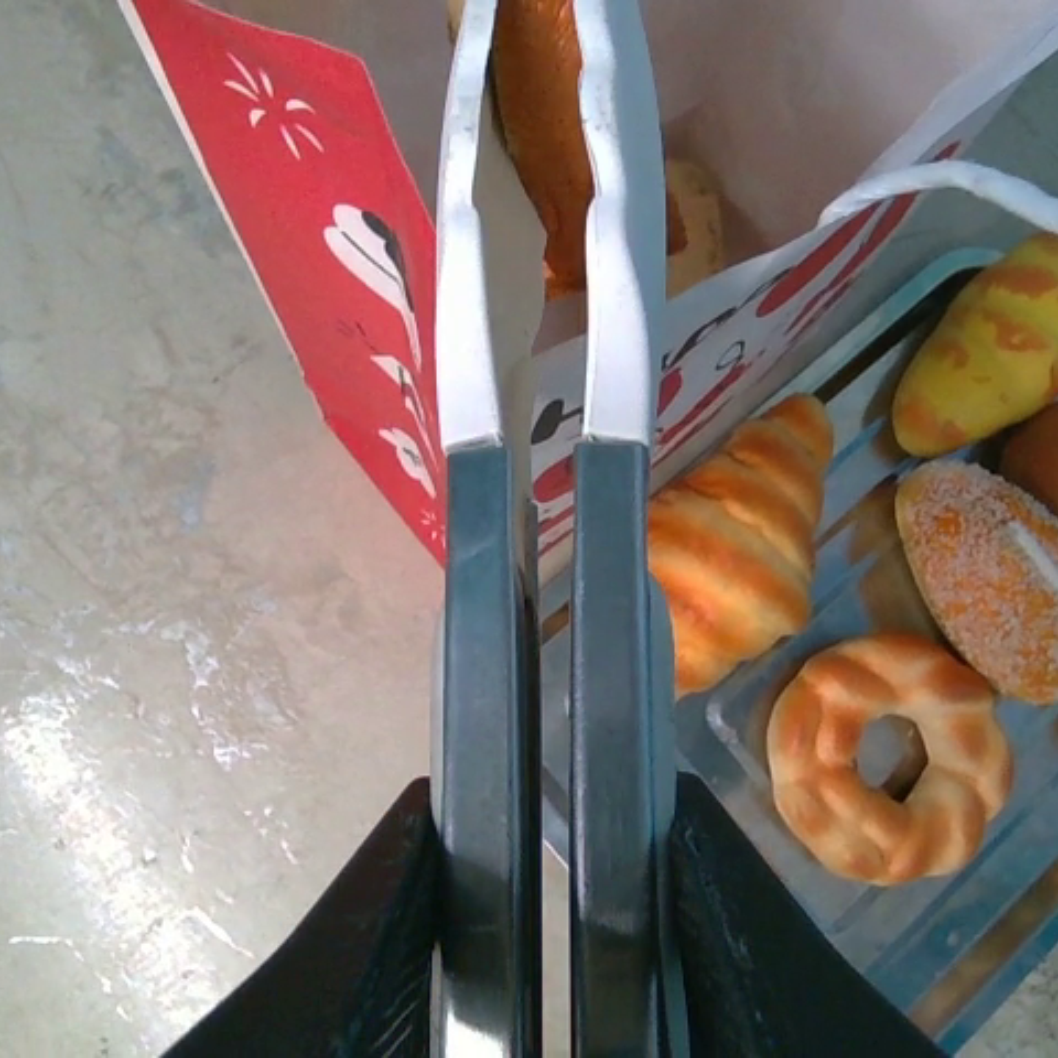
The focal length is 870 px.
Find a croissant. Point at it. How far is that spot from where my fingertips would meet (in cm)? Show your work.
Where the fingertips would meet: pixel (556, 818), depth ≈ 9.6 cm
Croissant: pixel (735, 523), depth ≈ 34.1 cm
Forward = object depth - fingertip depth = 34.1 - 9.6 = 24.5 cm
Right of the fingertips ≈ 7.4 cm
Down from the fingertips ≈ -3.3 cm
Straight-line distance = √(forward² + right² + down²) = √(24.5² + 7.4² + (-3.3)²) = 25.8 cm
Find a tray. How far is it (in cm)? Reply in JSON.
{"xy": [946, 946], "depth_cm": 37.3}
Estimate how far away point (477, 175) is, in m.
0.093
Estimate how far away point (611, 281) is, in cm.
9.1
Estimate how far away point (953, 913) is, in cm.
37.5
